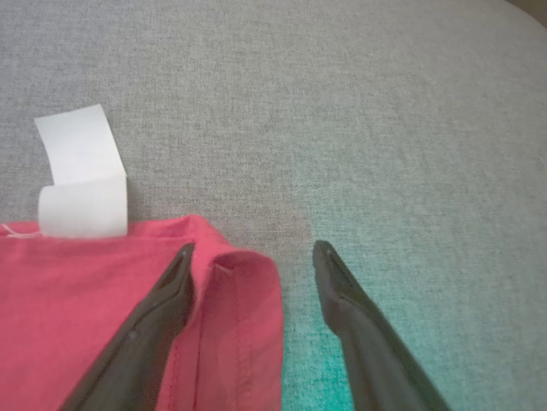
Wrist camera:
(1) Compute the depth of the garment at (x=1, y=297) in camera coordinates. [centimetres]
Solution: Approximately 8.7 centimetres
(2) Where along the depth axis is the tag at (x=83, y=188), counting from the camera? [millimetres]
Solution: Approximately 100 millimetres
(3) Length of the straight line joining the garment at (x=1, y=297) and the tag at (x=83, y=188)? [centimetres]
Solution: Approximately 4.3 centimetres
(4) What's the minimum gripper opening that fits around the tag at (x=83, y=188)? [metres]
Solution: Approximately 0.027 metres
